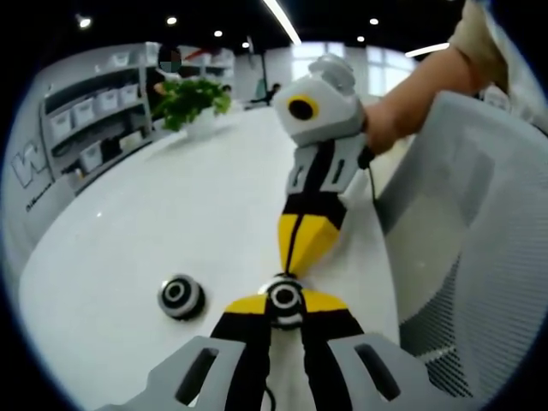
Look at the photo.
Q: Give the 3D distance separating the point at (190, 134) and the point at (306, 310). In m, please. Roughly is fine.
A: 0.82 m
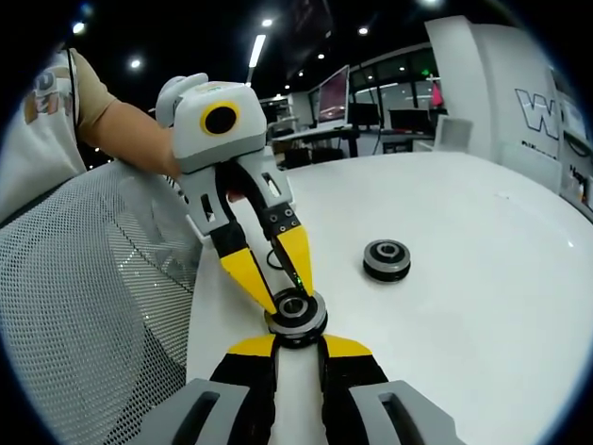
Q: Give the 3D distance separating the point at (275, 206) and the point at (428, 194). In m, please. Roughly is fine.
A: 0.30 m
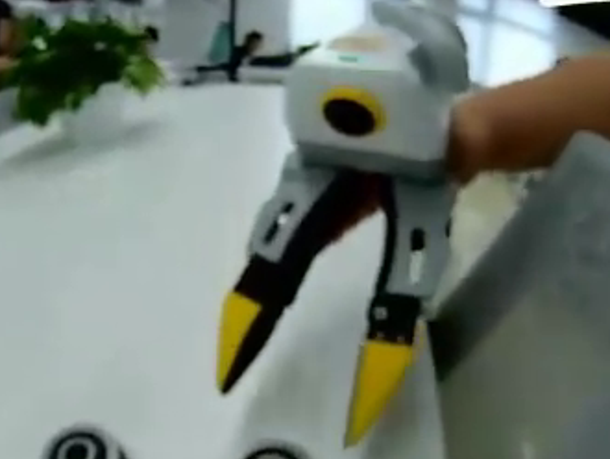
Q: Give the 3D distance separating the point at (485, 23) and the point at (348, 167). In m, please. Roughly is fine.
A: 5.47 m
